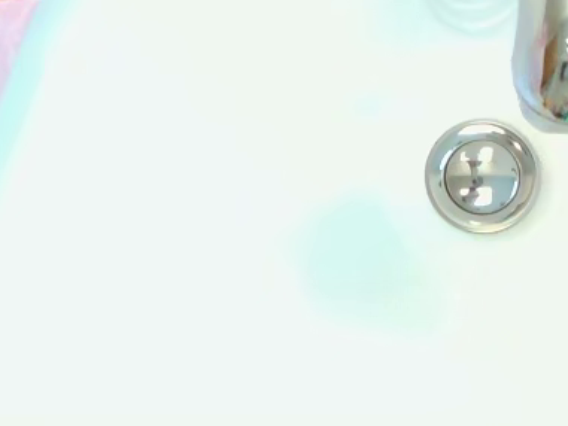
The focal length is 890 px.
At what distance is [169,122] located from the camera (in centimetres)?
51.5

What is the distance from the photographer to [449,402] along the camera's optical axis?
0.47m

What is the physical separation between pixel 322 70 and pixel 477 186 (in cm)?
11.0

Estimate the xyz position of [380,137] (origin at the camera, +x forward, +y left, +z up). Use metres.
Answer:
(0.496, -0.054, 0.042)

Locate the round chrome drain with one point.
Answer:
(482,175)

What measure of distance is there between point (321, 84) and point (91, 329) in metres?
0.19

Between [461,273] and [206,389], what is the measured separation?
152 millimetres

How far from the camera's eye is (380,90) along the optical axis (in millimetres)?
500

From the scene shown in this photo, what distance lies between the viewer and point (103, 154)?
518 millimetres

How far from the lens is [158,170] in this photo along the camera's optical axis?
512 mm

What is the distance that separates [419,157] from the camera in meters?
0.49

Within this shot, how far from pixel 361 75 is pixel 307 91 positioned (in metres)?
0.03

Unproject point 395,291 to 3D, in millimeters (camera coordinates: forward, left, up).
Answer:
(480, -61, -43)

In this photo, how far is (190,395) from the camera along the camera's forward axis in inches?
19.24

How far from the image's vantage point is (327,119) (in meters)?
0.50
